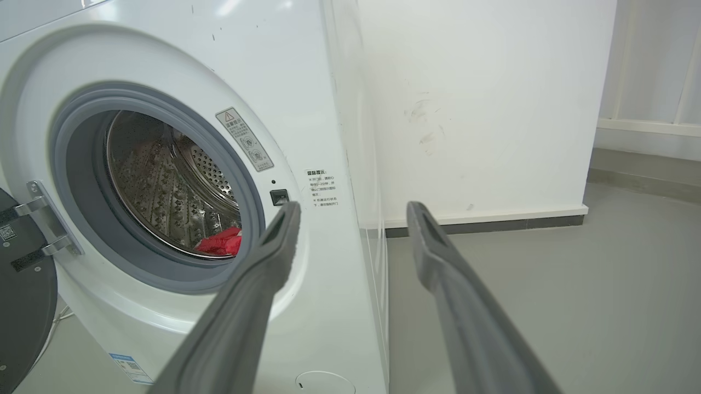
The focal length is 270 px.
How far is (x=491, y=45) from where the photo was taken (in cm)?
74.1

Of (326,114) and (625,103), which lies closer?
(326,114)

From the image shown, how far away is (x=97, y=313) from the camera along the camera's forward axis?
0.50 metres

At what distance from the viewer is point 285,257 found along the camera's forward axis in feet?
0.29

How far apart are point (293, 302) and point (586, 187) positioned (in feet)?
4.30

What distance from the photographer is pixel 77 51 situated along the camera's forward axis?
0.30m

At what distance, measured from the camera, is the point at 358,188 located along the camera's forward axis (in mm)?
361

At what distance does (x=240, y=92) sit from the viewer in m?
0.28

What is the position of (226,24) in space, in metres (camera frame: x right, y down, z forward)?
(-0.117, -0.163, 0.255)

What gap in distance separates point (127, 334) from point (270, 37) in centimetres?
62.4

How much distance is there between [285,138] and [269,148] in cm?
3.8

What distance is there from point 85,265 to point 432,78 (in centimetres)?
93.0

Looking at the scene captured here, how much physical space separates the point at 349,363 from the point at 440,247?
0.47 meters

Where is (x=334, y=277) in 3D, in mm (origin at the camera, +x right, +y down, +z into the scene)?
(-20, 116, 377)

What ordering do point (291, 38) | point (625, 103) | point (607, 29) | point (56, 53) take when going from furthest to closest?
point (625, 103) > point (607, 29) > point (56, 53) > point (291, 38)

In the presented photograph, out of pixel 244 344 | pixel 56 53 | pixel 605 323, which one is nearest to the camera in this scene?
pixel 244 344

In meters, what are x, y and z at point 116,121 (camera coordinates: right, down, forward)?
(-0.389, -0.122, 0.442)

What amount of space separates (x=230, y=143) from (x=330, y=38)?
0.555ft

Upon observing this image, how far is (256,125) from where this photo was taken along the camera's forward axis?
31.3 centimetres

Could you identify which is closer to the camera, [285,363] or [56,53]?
[56,53]

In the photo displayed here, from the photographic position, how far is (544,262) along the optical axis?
0.80 metres

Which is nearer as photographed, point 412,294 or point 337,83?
point 337,83

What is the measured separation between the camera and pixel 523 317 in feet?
2.13
